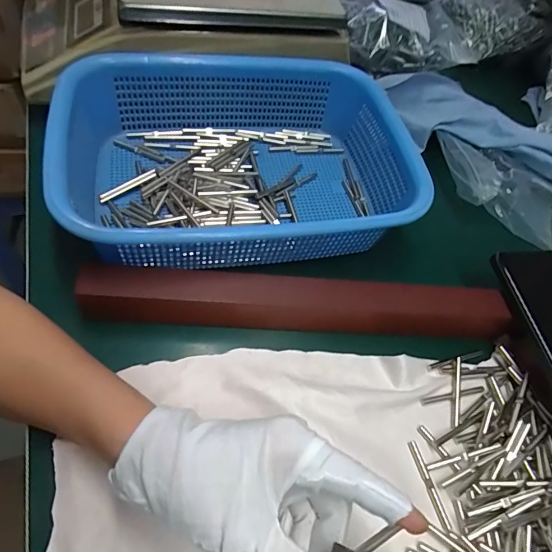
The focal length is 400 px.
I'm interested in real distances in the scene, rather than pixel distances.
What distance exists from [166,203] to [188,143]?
0.08m

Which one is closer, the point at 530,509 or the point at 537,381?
the point at 530,509

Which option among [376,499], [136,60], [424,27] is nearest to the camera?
[376,499]

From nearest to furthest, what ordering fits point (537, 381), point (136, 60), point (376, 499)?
1. point (376, 499)
2. point (537, 381)
3. point (136, 60)

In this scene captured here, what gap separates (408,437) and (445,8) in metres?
0.61

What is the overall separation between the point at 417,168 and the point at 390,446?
21.6cm

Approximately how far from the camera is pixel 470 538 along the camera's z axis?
0.24m

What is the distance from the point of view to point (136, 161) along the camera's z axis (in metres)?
0.38

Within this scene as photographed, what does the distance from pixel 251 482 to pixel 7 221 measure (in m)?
0.80

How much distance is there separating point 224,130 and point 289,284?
0.21 m

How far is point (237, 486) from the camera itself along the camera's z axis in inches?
7.07

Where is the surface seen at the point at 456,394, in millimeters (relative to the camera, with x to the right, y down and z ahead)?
(136, 90, 299)

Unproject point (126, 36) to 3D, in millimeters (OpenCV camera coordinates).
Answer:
(-129, -207, 343)

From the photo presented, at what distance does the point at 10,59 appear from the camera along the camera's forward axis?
518 millimetres

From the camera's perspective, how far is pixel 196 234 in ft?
0.85

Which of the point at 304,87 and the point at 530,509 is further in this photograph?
the point at 304,87

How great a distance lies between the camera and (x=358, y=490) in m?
0.18

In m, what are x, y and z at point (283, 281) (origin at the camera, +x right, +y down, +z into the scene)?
(0.005, 0.004, 0.286)

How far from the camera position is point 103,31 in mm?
342

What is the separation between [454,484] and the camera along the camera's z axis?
0.26 meters

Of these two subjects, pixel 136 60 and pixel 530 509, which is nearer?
pixel 530 509

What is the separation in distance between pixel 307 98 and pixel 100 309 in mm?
291

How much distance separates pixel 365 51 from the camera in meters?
0.44
